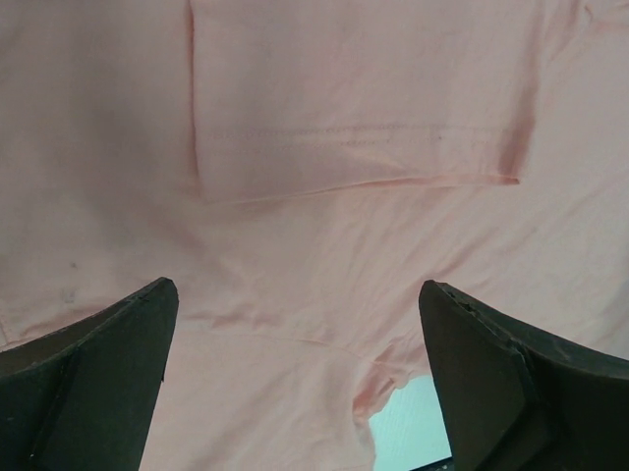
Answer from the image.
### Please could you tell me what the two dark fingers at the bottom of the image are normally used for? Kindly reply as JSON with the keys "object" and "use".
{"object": "gripper fingers", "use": "grasping and holding objects"}

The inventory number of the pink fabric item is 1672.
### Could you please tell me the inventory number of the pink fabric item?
The inventory number of the pink fabric item is 1672.

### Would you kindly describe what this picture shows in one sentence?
A pale pink piece of fabric with sewn edges lies spread out and slightly wrinkled beneath two dark gripper fingers, with a small patch of a pale greenish surface showing near the bottom.

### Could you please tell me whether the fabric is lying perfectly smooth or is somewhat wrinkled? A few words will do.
Somewhat wrinkled

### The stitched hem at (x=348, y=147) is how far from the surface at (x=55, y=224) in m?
Close to 0.127 m.

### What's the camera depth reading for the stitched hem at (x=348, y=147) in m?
Looks like 0.201 m.

